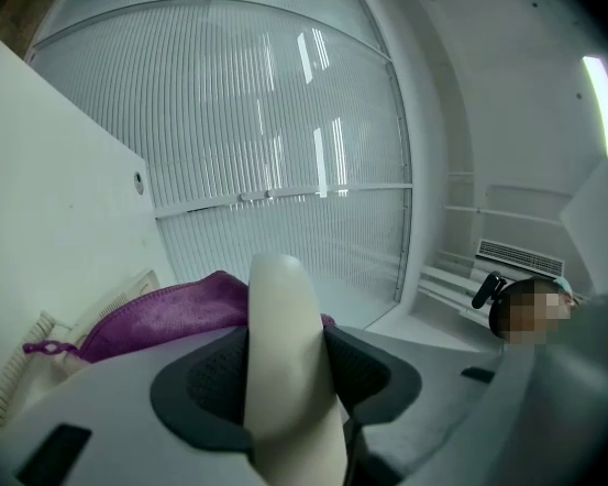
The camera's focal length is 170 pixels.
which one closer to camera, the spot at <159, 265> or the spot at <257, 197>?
spot at <159, 265>

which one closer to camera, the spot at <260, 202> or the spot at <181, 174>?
spot at <181, 174>

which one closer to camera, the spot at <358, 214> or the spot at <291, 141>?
spot at <291, 141>

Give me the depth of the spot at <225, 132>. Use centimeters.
50.7

